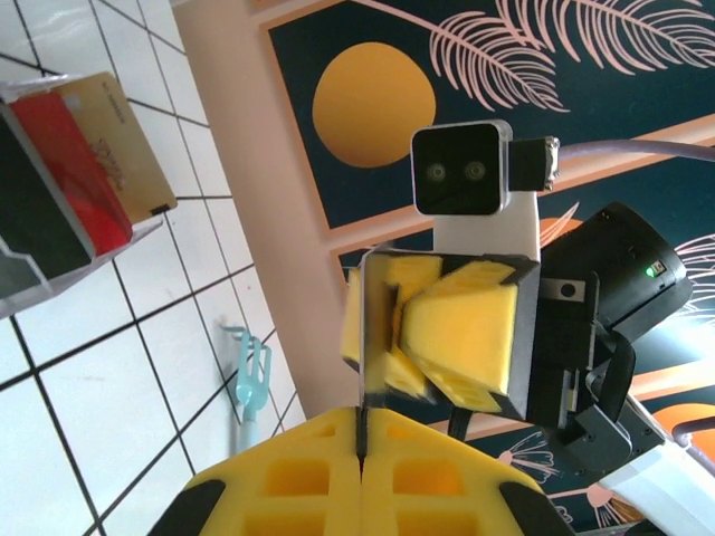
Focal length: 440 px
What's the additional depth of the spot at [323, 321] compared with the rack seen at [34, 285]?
0.477 metres

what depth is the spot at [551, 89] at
0.625 metres

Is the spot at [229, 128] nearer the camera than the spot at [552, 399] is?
No

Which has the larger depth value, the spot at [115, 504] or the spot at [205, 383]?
The spot at [205, 383]

